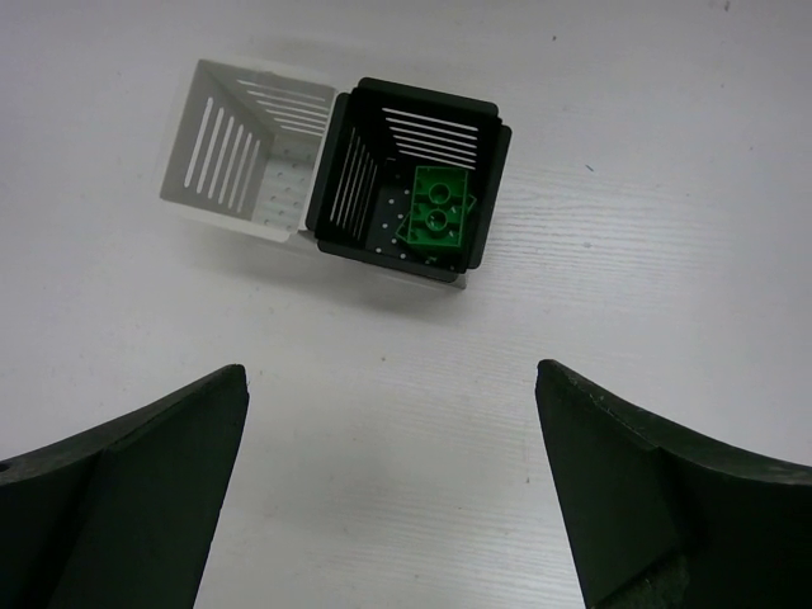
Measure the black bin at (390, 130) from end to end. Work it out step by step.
Actual span ≈ 8.5 cm
Edges: (386, 266), (429, 90)
Span in the image = sqrt((429 - 386)^2 + (266 - 90)^2) = 181 px
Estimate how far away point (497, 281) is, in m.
0.333
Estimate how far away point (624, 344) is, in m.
0.323
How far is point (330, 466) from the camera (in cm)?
34.2
